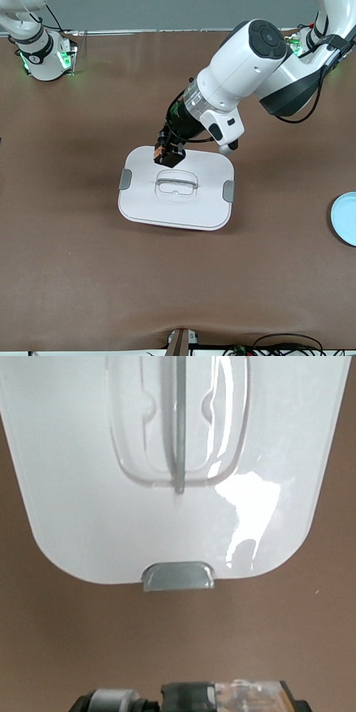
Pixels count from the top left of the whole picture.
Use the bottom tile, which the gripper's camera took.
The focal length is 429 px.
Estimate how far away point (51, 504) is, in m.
0.327
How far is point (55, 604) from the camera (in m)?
0.584
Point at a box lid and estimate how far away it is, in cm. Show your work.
Location: (74, 465)
Edges: (9, 445), (331, 445)
Apparent span = 331 - 9 = 322 px
True span ≈ 23.5 cm
Depth = focal length * true span / apparent span = 429 * 23.5 / 322 = 31.3 cm
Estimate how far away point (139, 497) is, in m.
0.334
